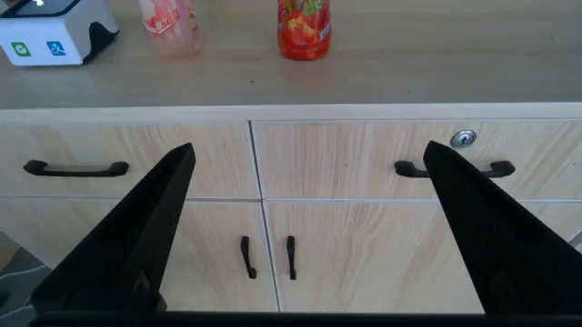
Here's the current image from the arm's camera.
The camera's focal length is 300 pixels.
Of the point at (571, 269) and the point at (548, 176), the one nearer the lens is the point at (571, 269).
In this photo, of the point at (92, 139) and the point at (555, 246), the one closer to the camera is the point at (555, 246).
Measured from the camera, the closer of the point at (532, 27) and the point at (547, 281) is the point at (547, 281).
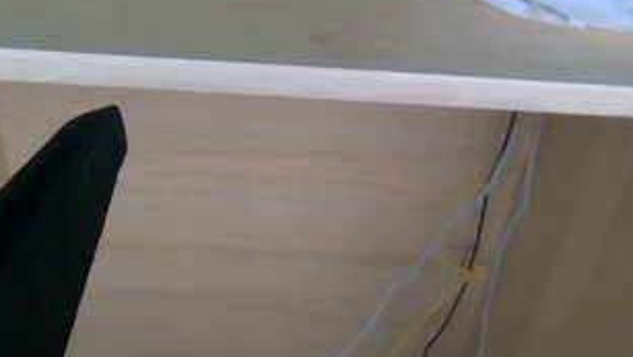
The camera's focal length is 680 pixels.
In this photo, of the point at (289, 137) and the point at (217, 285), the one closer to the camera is the point at (289, 137).
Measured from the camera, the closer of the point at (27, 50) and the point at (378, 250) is the point at (27, 50).
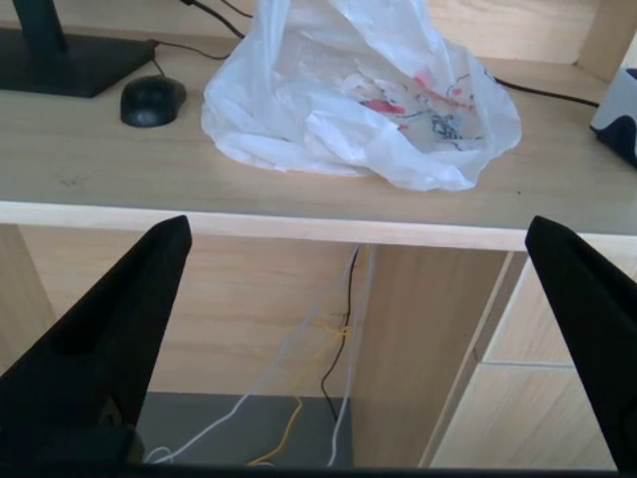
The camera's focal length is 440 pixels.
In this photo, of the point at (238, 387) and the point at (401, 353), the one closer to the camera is the point at (401, 353).
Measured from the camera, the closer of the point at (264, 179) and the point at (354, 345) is the point at (264, 179).
